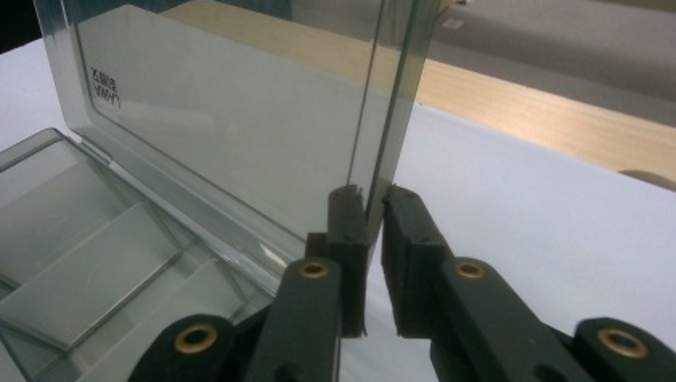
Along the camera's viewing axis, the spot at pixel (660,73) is one thousand three hundred ninety-six millimetres out.
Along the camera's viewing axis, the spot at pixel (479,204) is one hundred ninety-three millimetres out.
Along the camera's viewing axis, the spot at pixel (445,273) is sixty-eight millimetres out.
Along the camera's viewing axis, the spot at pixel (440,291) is sixty-eight millimetres out.
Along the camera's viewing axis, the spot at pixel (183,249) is one hundred seventy-nine millimetres out.
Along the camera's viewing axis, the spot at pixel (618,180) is one hundred ninety-seven millimetres out.
